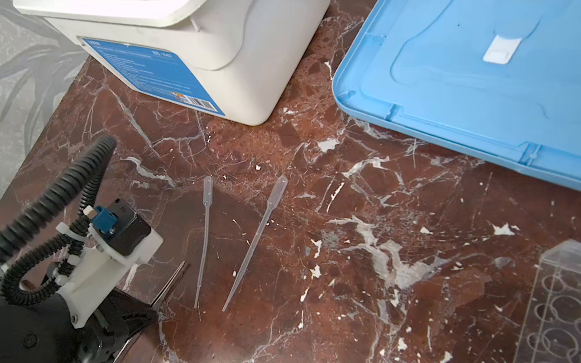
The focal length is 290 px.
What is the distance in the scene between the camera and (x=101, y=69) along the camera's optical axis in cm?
52.1

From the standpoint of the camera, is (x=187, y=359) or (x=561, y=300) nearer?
(x=561, y=300)

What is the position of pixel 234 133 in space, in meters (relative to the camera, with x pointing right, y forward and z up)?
(-0.073, 0.367, 0.055)

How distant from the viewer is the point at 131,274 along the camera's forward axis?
0.33 m

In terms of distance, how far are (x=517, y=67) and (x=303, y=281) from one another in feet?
0.82

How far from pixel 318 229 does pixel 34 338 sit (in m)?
0.23

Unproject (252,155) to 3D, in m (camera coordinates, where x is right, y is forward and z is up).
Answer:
(-0.047, 0.345, 0.027)

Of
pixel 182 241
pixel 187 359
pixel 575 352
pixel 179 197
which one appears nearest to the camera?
pixel 575 352

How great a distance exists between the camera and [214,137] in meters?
0.37

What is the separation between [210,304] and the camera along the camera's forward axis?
0.28 meters

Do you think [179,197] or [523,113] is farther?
[179,197]

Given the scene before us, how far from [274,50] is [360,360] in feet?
0.91

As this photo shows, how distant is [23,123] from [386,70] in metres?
0.67

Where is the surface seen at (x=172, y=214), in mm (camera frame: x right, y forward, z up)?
(-148, 345, -38)

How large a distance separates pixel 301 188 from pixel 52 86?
60.6 centimetres

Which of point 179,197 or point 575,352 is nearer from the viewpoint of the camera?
point 575,352

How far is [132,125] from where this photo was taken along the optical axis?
0.43 m

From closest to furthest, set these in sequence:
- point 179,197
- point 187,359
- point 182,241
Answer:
point 187,359 < point 182,241 < point 179,197

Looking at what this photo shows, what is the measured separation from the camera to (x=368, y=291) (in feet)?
0.84

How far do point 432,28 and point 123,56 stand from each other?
1.093 ft

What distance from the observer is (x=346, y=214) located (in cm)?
28.8

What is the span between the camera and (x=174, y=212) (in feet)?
1.13

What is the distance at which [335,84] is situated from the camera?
0.33 m
